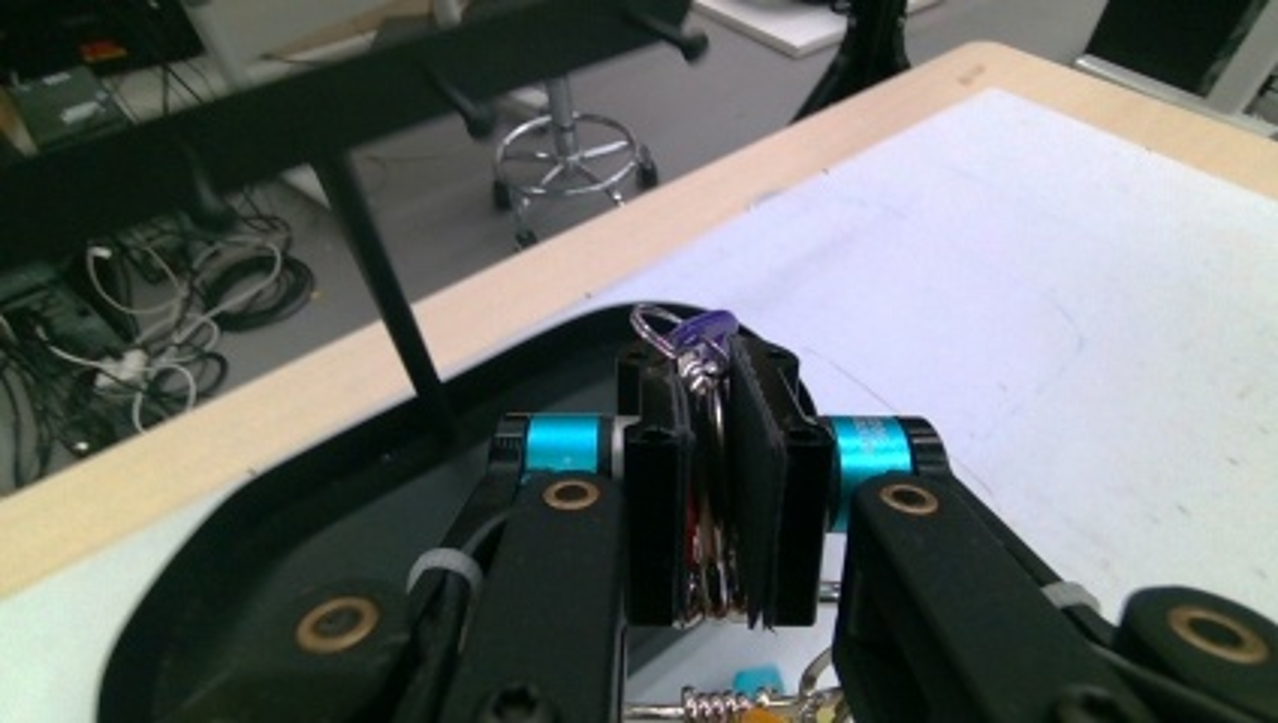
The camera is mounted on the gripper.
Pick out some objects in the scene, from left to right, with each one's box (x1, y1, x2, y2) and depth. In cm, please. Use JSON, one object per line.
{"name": "black metal rack", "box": [0, 0, 705, 431], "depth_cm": 15.5}
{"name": "black cable bundle", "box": [196, 250, 313, 331], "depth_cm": 140.7}
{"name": "chrome swivel stool", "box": [494, 78, 657, 247], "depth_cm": 143.8}

